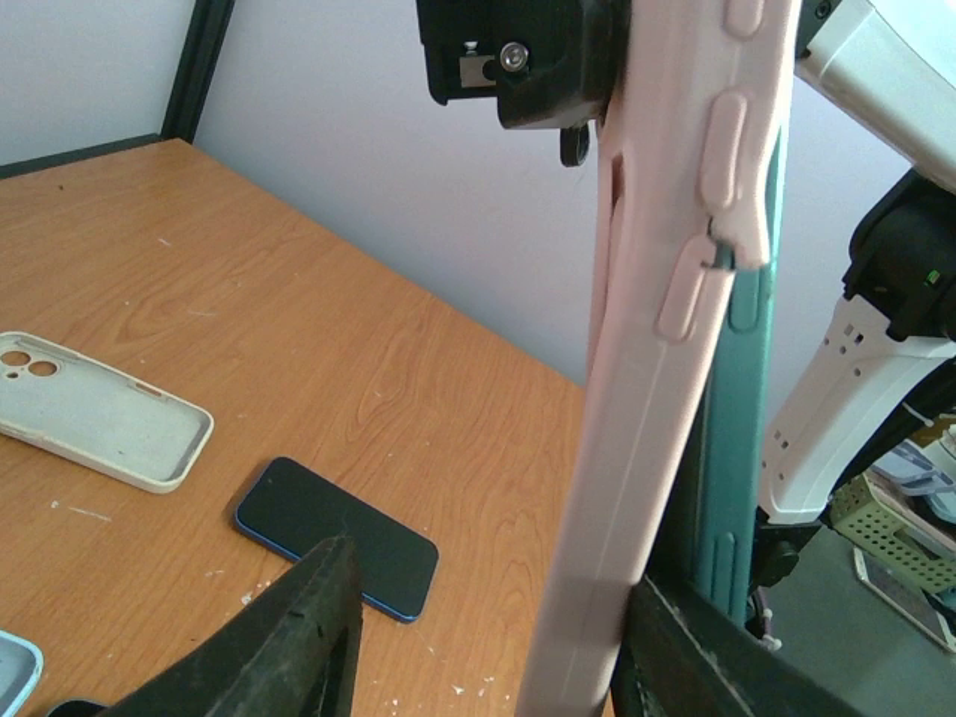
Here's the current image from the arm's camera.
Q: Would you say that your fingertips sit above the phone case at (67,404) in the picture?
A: no
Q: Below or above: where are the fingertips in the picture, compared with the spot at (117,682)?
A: above
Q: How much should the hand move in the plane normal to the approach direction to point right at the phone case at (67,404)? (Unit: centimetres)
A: left 27.4 cm, down 11.6 cm
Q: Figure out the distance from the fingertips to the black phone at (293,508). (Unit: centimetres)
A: 34.8 cm
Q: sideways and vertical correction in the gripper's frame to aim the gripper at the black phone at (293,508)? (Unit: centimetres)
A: left 13.1 cm, down 19.5 cm
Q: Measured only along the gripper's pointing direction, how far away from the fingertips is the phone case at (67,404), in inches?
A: 10.3 in
